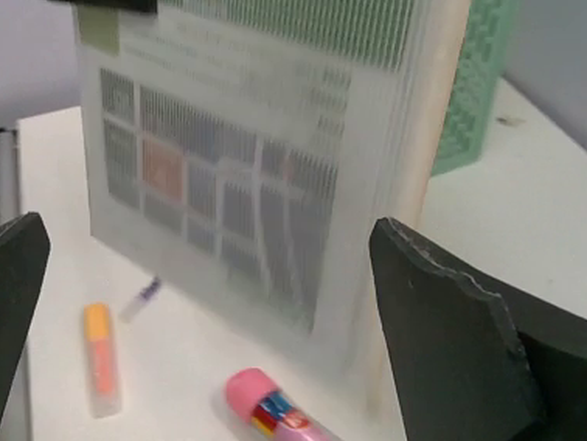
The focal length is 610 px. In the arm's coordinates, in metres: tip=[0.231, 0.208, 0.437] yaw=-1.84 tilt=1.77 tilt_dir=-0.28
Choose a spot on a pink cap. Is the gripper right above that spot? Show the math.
Pink cap: pixel (249, 387)
Going straight down, the gripper lands: below the image
Error right in the image ≈ 0.001 m
Error up in the image ≈ 0.178 m
Image right, in the arm's axes = (cos(yaw), sin(yaw)) = (cos(-1.84), sin(-1.84)) = (-0.266, -0.964)
Image up, in the arm's axes = (-sin(yaw), cos(yaw)) = (0.964, -0.266)
Move = error right · image right + error up · image up = 0.001 · (-0.266, -0.964) + 0.178 · (0.964, -0.266) = (0.171, -0.048) m
Goal = tip + move = (0.231, 0.208) + (0.171, -0.048) = (0.402, 0.160) m
Distance to move = √(0.171² + (-0.048)²) = 0.178 m
Lined up (within 0.02 m)? 0.178 ≥ 0.02, so no
